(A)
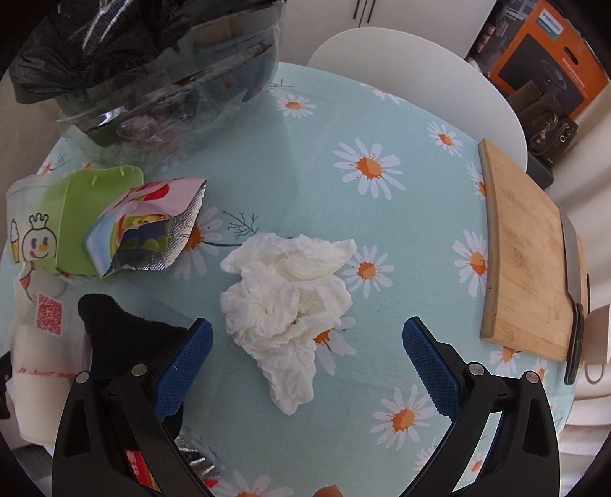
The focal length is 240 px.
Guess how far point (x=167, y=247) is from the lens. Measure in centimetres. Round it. 13
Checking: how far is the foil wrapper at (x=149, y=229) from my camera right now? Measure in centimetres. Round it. 12
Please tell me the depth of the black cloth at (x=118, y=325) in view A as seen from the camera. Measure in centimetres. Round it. 8
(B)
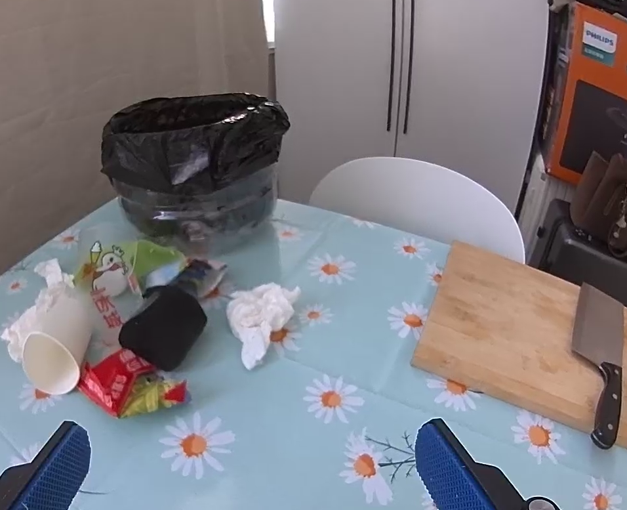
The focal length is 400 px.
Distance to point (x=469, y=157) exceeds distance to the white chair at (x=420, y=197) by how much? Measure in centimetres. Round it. 70
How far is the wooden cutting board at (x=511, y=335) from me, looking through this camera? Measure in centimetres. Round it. 42
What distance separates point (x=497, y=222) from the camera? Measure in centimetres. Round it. 60
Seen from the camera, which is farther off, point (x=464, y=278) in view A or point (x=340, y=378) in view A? point (x=464, y=278) in view A
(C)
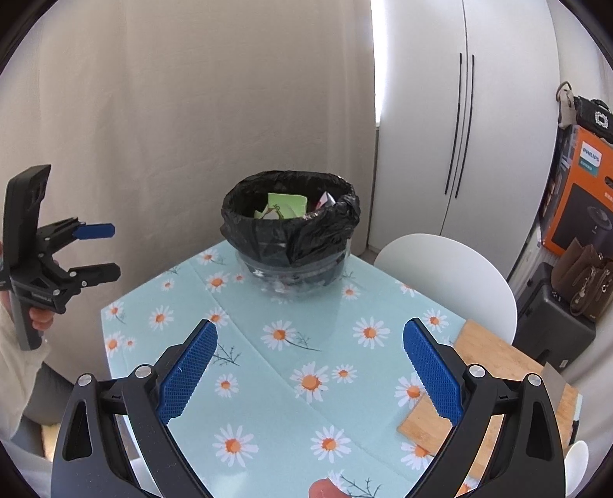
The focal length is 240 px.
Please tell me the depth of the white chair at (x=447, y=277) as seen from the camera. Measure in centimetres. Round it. 46
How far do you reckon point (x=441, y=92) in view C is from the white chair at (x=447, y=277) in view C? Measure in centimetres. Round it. 100
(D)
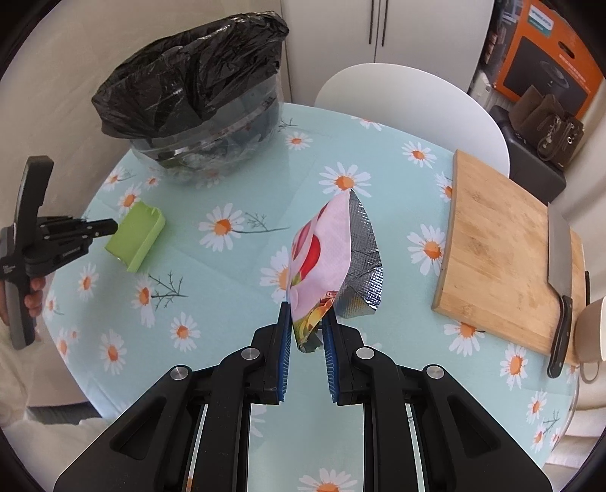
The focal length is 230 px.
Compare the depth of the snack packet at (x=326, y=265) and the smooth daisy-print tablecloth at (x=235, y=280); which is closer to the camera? snack packet
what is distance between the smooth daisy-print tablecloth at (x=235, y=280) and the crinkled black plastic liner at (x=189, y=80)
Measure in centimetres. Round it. 20
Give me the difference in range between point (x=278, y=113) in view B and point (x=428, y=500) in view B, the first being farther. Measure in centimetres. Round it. 21
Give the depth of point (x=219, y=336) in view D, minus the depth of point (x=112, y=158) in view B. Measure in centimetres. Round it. -23
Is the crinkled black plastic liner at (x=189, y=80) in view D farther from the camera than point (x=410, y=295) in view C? Nope
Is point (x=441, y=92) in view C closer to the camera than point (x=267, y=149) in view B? Nope
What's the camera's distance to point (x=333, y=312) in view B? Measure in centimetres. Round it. 46
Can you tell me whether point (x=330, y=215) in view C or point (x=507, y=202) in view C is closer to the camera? point (x=330, y=215) in view C
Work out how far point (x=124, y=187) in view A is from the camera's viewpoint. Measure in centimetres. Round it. 14
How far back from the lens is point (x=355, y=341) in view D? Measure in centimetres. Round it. 9
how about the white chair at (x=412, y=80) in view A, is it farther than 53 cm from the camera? Nope
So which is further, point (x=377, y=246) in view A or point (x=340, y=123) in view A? point (x=340, y=123) in view A
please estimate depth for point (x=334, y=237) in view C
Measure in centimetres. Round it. 35
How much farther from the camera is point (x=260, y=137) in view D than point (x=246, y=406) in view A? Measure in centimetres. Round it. 14
